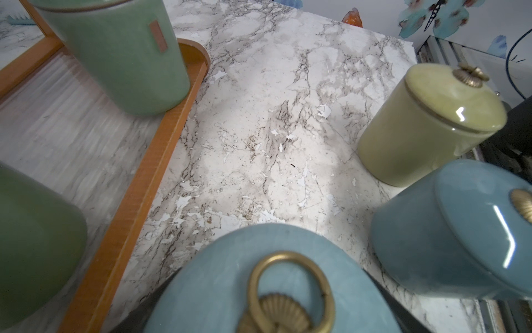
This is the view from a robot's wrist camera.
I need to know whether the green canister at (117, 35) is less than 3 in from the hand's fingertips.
No.

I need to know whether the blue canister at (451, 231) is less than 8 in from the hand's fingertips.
Yes.

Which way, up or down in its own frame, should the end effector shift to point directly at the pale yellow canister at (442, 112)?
Up.

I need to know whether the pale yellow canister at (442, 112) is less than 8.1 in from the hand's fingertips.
Yes.

